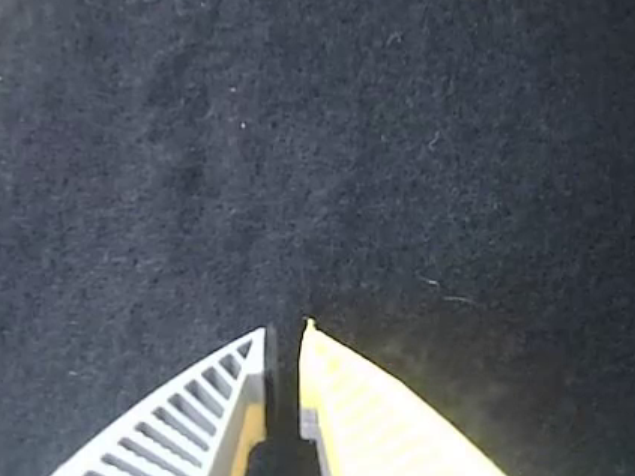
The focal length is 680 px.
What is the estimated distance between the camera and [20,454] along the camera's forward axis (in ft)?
0.45

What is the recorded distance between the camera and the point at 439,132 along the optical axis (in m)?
0.14

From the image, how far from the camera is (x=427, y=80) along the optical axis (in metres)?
0.14

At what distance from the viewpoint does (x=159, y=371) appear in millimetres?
137

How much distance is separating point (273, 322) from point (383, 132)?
0.04 meters

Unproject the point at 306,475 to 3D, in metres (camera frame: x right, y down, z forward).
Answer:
(-0.002, 0.047, 0.135)

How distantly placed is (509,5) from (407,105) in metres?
0.03

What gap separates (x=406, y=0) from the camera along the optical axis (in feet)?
0.47

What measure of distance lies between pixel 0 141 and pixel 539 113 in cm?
11.2

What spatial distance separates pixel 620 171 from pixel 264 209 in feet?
0.24

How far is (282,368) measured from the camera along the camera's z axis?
0.14 meters

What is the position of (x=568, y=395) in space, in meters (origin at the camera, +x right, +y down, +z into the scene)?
(0.049, 0.031, 0.135)

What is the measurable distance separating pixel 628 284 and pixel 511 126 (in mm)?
39

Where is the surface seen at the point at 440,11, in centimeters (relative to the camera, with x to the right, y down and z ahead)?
(2.6, -4.7, 14.3)

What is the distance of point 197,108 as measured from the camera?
143 mm

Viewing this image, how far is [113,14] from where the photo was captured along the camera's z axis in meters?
0.14

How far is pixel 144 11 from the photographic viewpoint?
14.5cm
